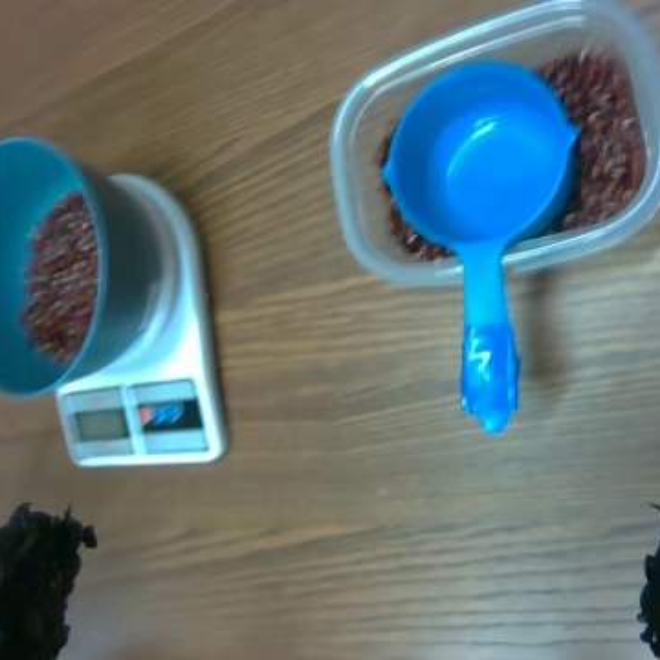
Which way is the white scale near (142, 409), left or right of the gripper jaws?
Looks like left.
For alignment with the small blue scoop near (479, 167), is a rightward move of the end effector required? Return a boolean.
True
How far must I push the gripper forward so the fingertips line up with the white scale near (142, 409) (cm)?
Estimated 31.1 cm.
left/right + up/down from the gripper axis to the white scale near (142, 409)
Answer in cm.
It's 17.6 cm left and 17.3 cm down in the gripper's frame.
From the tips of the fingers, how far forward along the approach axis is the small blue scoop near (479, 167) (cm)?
25.5 cm ahead.
